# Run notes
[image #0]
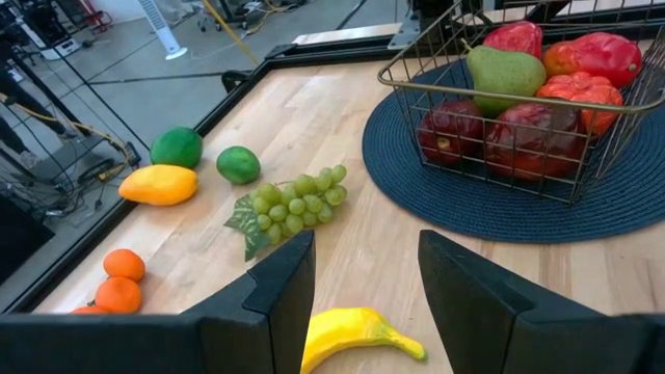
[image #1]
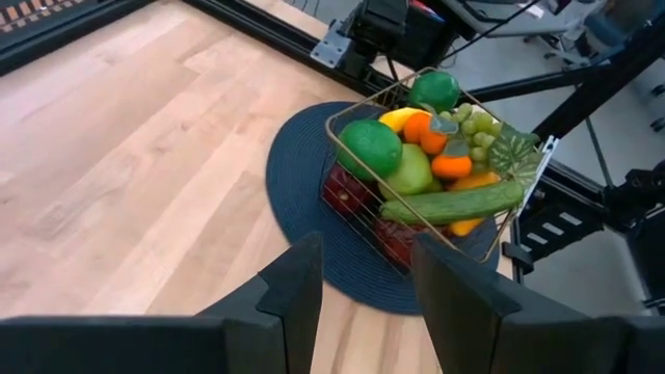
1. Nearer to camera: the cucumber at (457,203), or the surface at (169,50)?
The cucumber at (457,203)
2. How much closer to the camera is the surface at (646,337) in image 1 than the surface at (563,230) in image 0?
26.3 cm
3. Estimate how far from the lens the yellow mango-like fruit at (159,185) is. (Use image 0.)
46.3 cm
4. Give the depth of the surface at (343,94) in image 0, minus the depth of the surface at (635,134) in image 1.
-269.5 cm
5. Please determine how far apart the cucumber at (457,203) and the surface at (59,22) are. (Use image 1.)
56.7 cm
